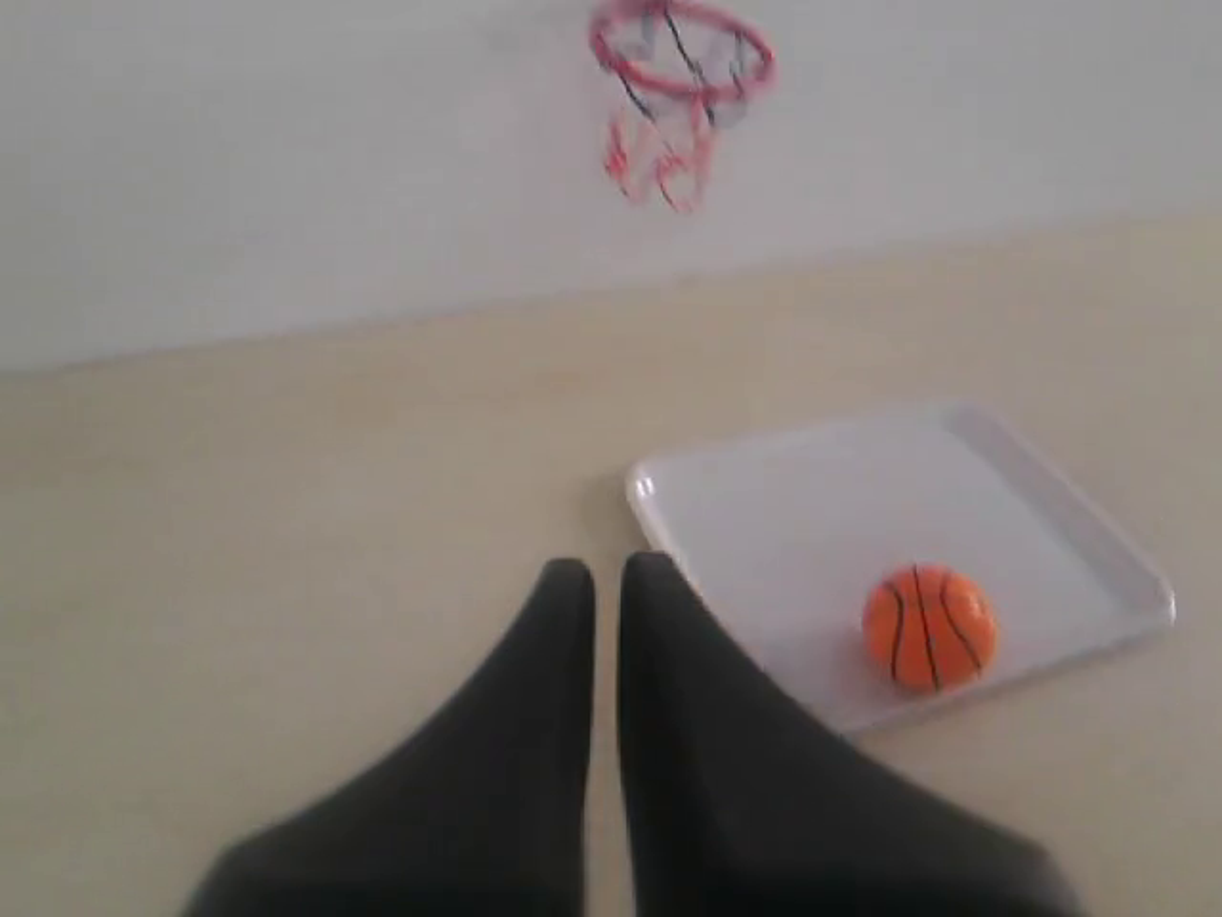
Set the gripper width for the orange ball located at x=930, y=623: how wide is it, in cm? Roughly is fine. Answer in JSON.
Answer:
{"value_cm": 6}
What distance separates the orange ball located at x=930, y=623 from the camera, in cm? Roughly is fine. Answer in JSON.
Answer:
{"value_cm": 43}
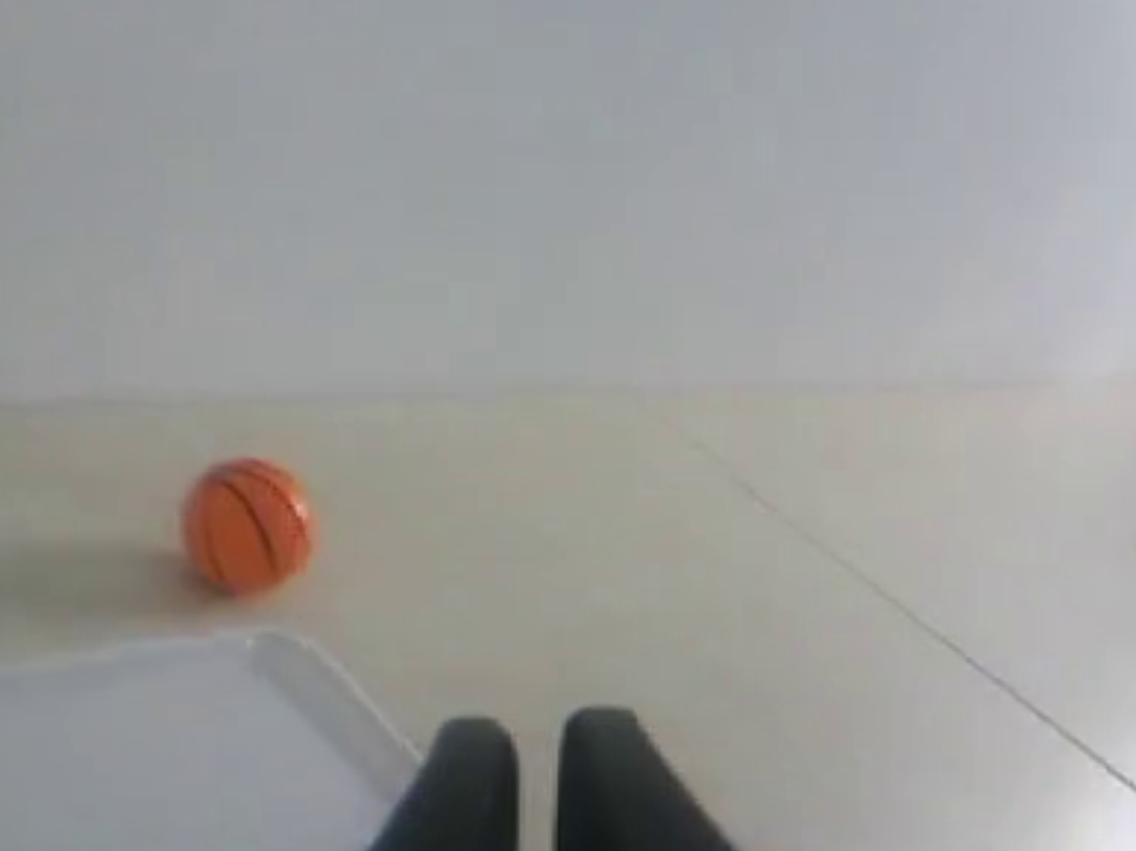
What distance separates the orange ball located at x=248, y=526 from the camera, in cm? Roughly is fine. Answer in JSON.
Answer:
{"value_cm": 64}
